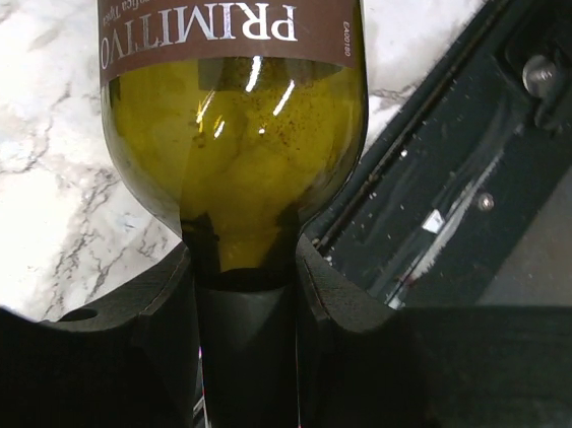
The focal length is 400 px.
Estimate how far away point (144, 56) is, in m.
0.083
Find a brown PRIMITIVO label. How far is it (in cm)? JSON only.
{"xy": [178, 1], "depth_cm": 7.9}
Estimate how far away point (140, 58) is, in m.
0.083
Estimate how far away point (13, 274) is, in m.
0.218
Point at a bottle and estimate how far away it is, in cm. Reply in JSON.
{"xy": [233, 55], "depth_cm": 8.0}
